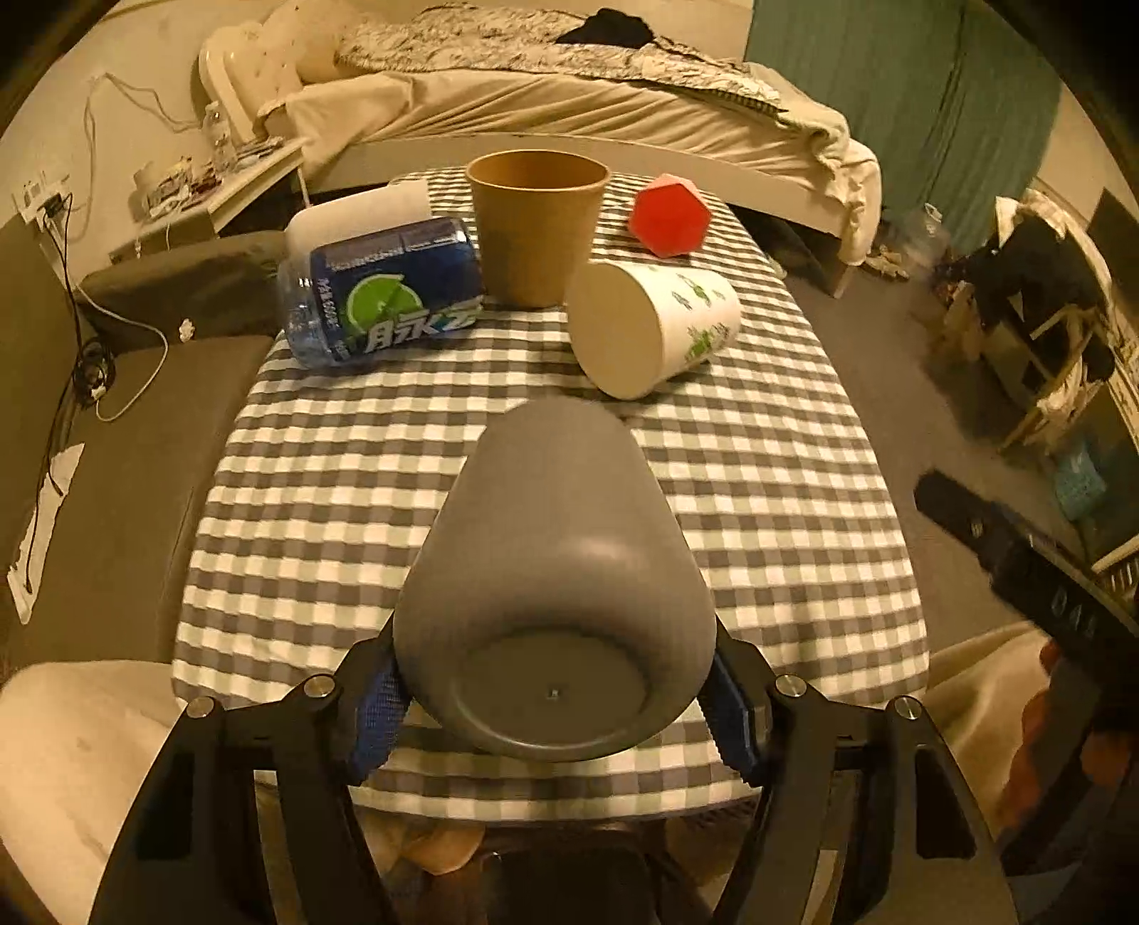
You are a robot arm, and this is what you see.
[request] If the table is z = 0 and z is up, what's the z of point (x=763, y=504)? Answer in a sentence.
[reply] Its height is 0.00 m.
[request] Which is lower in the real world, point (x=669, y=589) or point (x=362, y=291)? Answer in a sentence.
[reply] It's point (x=362, y=291).
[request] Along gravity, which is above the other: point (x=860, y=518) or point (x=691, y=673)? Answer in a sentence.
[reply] Point (x=691, y=673) is higher.
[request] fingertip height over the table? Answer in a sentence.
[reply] The tips are 0.04 m up.
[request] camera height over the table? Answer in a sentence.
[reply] It's 0.17 m up.
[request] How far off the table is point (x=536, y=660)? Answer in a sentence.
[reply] Its height is 0.09 m.
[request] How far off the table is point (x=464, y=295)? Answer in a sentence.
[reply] It's 0.03 m up.
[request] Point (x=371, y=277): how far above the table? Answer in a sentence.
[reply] Its height is 0.06 m.
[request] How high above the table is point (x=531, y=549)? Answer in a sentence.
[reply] It's 0.10 m up.
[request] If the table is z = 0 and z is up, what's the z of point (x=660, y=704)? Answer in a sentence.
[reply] It's 0.08 m up.
